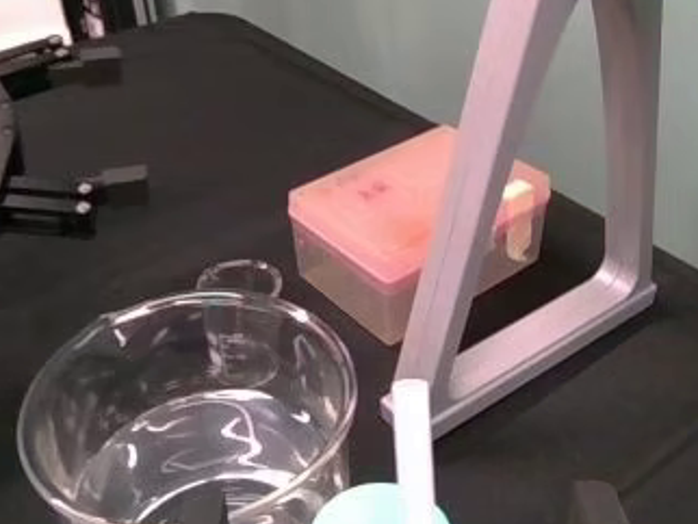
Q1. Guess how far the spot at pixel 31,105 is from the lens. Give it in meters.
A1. Maybe 0.670 meters.

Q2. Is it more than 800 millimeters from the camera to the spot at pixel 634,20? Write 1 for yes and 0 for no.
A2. 0

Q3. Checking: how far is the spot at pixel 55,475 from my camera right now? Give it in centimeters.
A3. Somewhere near 24.3 centimeters.

